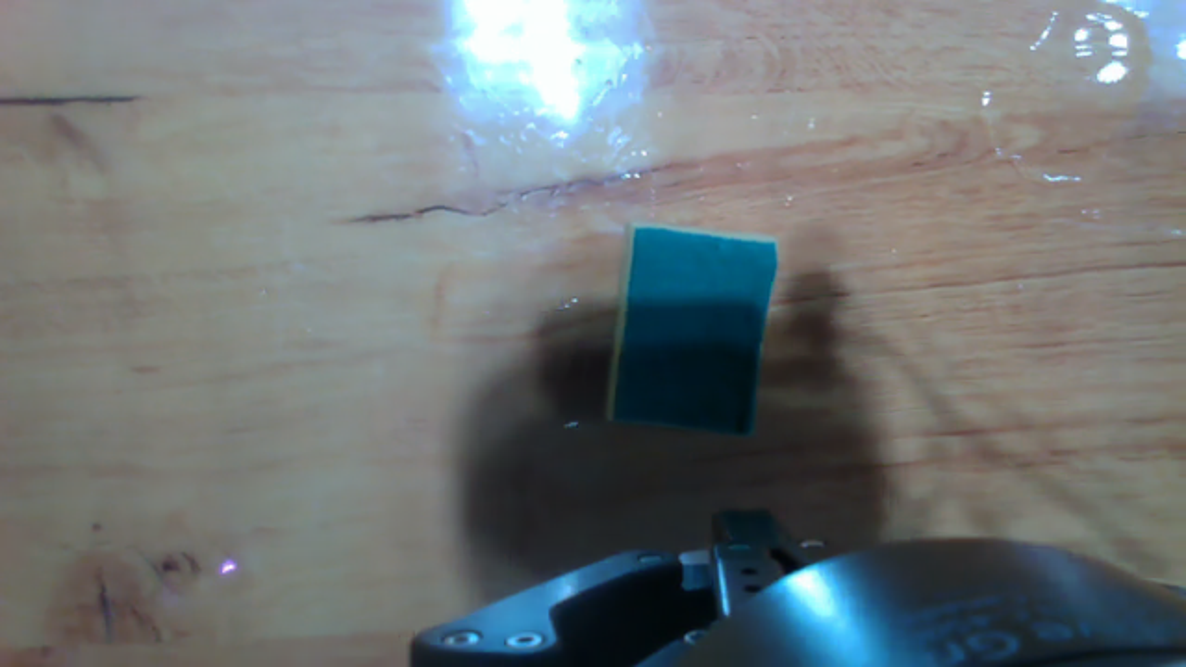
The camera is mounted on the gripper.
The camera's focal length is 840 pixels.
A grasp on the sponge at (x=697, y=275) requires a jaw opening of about 0.073 m.
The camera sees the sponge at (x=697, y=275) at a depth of 0.413 m.
